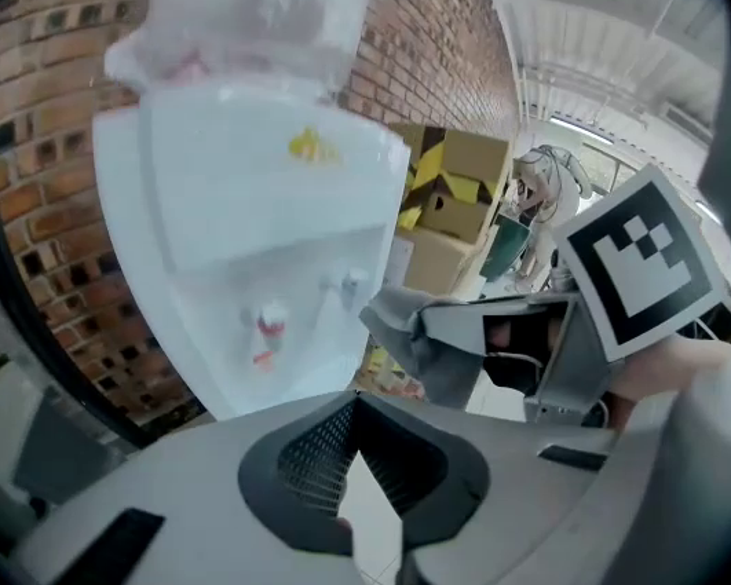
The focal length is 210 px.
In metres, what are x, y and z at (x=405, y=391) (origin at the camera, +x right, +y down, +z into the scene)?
(0.122, 0.305, 0.601)

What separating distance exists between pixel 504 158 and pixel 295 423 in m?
0.479

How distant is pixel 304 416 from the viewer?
75 mm

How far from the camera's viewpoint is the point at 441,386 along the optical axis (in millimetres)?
156

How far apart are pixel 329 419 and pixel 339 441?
17mm

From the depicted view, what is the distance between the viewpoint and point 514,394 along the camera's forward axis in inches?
31.40

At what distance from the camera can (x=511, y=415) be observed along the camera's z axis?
72.5 centimetres

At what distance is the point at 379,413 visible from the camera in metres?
0.081

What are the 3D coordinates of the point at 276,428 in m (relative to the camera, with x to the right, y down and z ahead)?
(-0.032, 0.050, 0.065)

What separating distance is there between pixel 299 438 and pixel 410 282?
0.434 meters

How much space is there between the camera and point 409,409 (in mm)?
82

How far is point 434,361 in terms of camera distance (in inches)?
6.38

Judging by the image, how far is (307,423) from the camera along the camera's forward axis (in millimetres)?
70

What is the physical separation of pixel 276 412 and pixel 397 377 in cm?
59.0

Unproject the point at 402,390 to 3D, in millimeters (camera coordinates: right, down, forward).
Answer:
(114, 302, 607)

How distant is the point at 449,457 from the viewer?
0.168 ft
